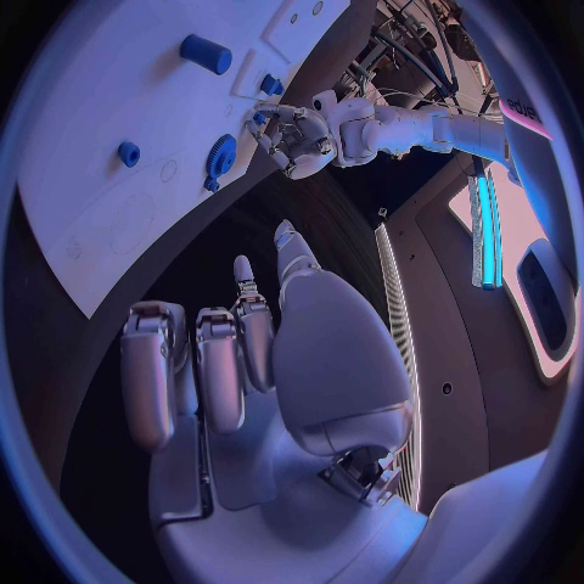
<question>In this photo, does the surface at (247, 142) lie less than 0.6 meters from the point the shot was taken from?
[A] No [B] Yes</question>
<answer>[B] Yes</answer>
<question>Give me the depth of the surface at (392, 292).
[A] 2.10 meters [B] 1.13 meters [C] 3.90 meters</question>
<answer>[A] 2.10 meters</answer>
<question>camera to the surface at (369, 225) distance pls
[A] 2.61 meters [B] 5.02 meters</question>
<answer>[A] 2.61 meters</answer>
